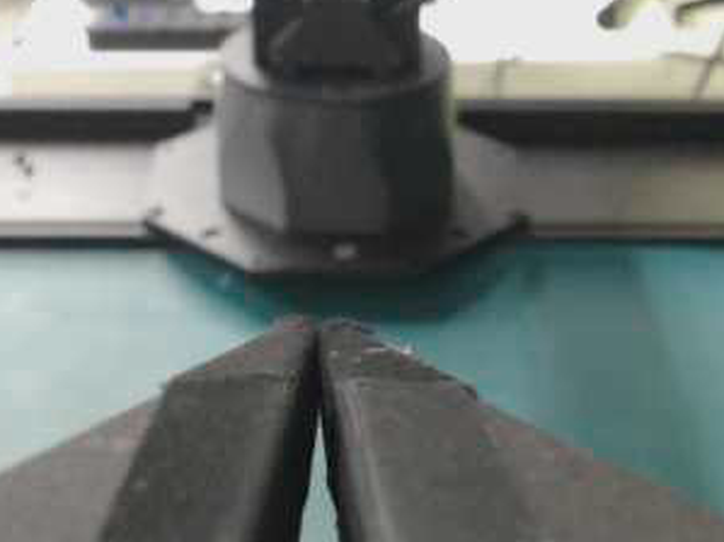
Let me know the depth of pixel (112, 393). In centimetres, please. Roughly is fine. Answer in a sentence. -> The camera sees pixel (112, 393) at a depth of 66 centimetres.
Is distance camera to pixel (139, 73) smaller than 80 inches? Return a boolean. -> True
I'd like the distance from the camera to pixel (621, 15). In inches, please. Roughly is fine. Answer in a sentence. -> The range from the camera to pixel (621, 15) is 43 inches.
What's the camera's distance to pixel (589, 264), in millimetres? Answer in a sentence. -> From the lens, pixel (589, 264) is about 745 millimetres away.
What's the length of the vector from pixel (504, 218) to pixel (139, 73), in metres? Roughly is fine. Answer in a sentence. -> From pixel (504, 218) to pixel (139, 73) it is 0.33 metres.
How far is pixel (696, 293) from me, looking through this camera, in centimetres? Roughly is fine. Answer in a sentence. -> Pixel (696, 293) sits 72 centimetres from the camera.
